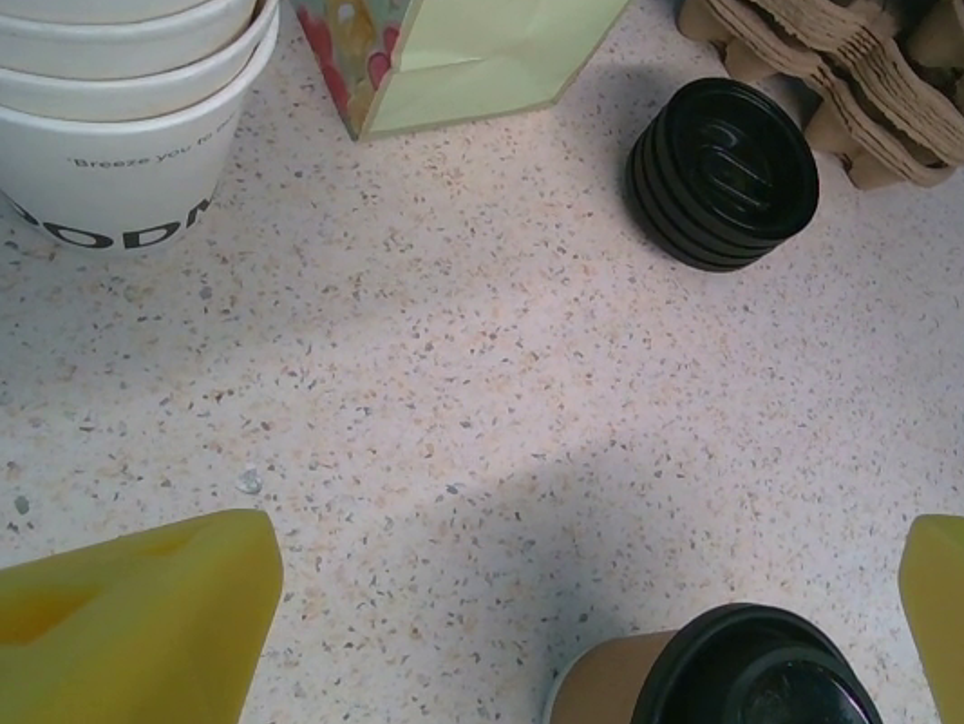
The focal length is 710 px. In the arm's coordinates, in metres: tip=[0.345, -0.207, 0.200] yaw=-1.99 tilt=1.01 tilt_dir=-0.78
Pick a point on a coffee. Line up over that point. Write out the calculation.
Coffee: pixel (724, 681)
Spot straight below the gripper: (329, 591)
Offset right in the picture ≈ 0.088 m
Offset up in the picture ≈ -0.023 m
Picture right, in the arm's axes = (cos(yaw), sin(yaw)) = (cos(-1.99), sin(-1.99)) = (-0.407, -0.913)
Picture up, in the arm's axes = (-sin(yaw), cos(yaw)) = (0.913, -0.407)
Move = offset right × picture right + offset up × picture up = 0.088 × (-0.407, -0.913) + (-0.023) × (0.913, -0.407) = (-0.057, -0.071) m
Target = tip + move = (0.345, -0.207) + (-0.057, -0.071) = (0.288, -0.278) m
Distance to move = √((-0.057)² + (-0.071)²) = 0.091 m
Already lined up (within 0.02 m)? 0.091 ≥ 0.02, so no
